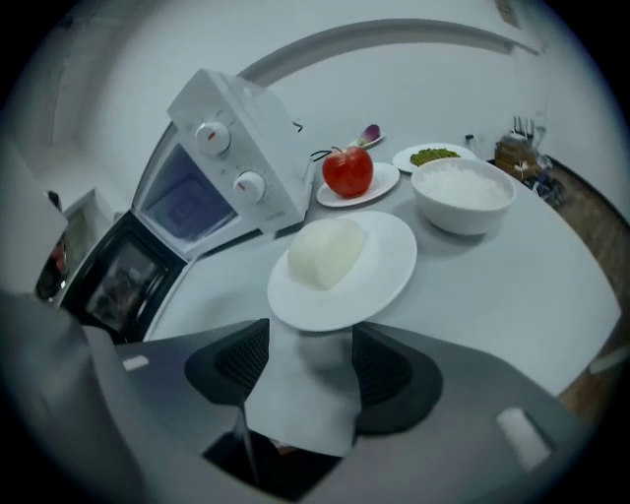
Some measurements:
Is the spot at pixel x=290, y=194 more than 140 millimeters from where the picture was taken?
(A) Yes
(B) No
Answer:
(A)
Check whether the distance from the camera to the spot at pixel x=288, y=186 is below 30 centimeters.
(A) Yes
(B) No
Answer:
(A)
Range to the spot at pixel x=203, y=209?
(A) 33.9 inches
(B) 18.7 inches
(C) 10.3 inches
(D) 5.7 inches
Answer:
(B)
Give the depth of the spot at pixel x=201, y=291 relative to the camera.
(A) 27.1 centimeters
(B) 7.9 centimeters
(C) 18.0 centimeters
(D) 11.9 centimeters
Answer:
(A)
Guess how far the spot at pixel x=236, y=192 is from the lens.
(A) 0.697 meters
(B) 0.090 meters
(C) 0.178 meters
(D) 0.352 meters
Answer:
(C)
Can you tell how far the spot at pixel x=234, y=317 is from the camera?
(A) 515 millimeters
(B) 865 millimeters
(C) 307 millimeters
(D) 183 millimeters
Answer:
(D)
